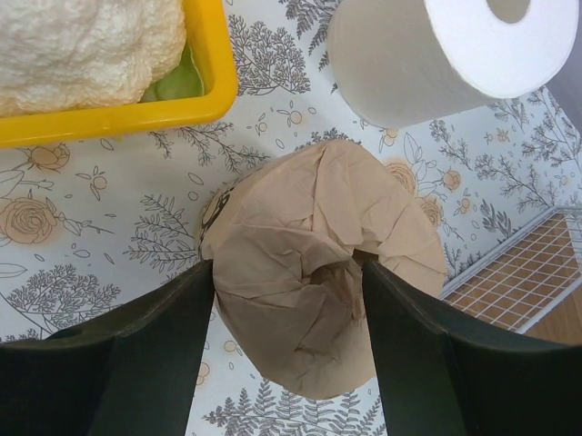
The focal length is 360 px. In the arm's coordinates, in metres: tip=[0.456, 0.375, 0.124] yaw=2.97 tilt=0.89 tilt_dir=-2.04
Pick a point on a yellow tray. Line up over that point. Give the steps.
Yellow tray: at (206, 27)
Where the gripper would land: (288, 267)
Error right in the picture ≈ -0.029 m
Error up in the picture ≈ 0.112 m
Picture right, in the arm's axes = (cos(yaw), sin(yaw)) = (cos(2.97), sin(2.97)) = (-0.985, 0.171)
Picture up, in the arm's axes = (-sin(yaw), cos(yaw)) = (-0.171, -0.985)
Move = error right × picture right + error up × picture up = -0.029 × (-0.985, 0.171) + 0.112 × (-0.171, -0.985) = (0.009, -0.115) m
Target = tip + move = (0.456, 0.375) + (0.009, -0.115) = (0.465, 0.260) m
Distance to move = √(0.009² + (-0.115)²) = 0.115 m
Lined up before moving (within 0.02 m)? 0.115 ≥ 0.02, so no
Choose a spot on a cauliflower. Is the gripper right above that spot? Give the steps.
Cauliflower: at (74, 54)
Where the gripper would land: (288, 267)
Error right in the picture ≈ -0.083 m
Error up in the picture ≈ 0.087 m
Picture right, in the arm's axes = (cos(yaw), sin(yaw)) = (cos(2.97), sin(2.97)) = (-0.985, 0.171)
Picture up, in the arm's axes = (-sin(yaw), cos(yaw)) = (-0.171, -0.985)
Move = error right × picture right + error up × picture up = -0.083 × (-0.985, 0.171) + 0.087 × (-0.171, -0.985) = (0.067, -0.100) m
Target = tip + move = (0.456, 0.375) + (0.067, -0.100) = (0.523, 0.275) m
Distance to move = √(0.067² + (-0.100)²) = 0.120 m
Lined up (within 0.02 m)? 0.120 ≥ 0.02, so no
